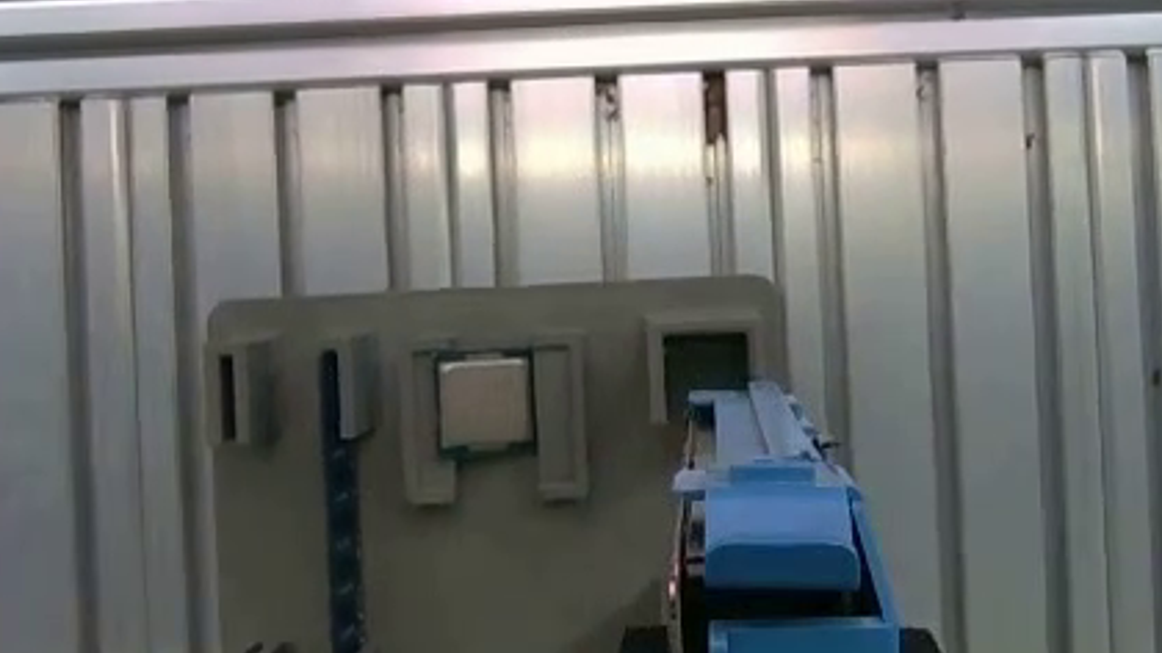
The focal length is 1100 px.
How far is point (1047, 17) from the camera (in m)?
0.41
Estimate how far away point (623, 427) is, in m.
0.40
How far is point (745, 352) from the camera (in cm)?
39.1
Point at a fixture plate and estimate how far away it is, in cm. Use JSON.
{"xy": [291, 549], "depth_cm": 39.3}
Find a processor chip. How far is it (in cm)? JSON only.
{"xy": [488, 405], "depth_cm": 38.8}
